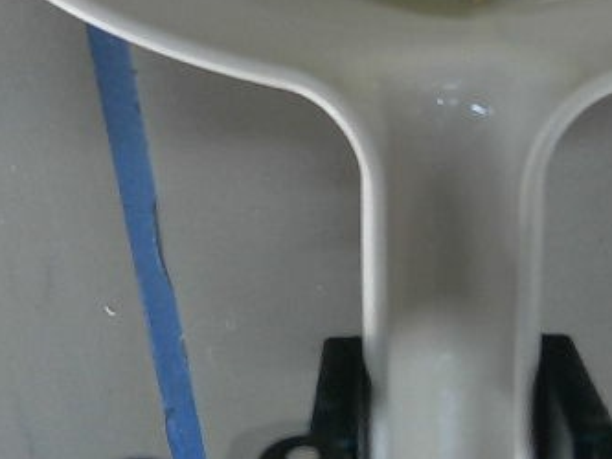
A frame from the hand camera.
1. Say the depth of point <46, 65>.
Point <46, 65> sits about 9.0 inches away.
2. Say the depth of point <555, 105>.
Point <555, 105> sits about 5.8 inches away.
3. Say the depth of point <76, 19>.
Point <76, 19> sits about 8.7 inches away.
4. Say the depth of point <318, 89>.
Point <318, 89> sits about 6.1 inches away.
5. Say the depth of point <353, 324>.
Point <353, 324> sits about 9.6 inches away.
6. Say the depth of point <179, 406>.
Point <179, 406> sits about 10.4 inches away.
